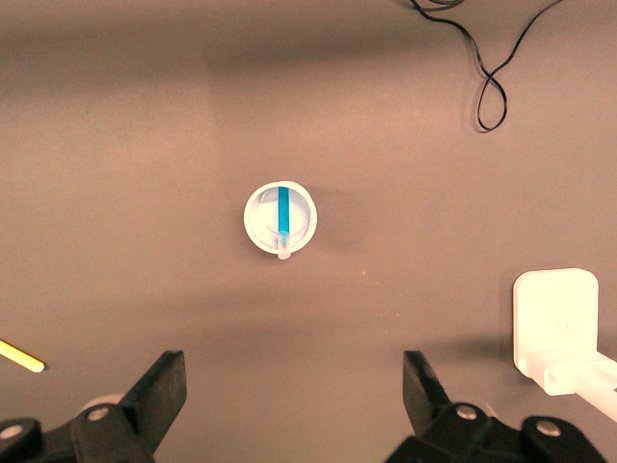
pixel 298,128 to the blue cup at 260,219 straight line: 143 mm.
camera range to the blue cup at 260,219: 538 mm.
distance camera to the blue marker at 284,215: 531 mm.
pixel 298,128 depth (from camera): 545 mm.
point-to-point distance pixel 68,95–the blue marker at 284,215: 369 mm.
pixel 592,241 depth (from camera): 555 mm.
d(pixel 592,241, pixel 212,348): 609 mm.
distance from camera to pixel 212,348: 602 mm.
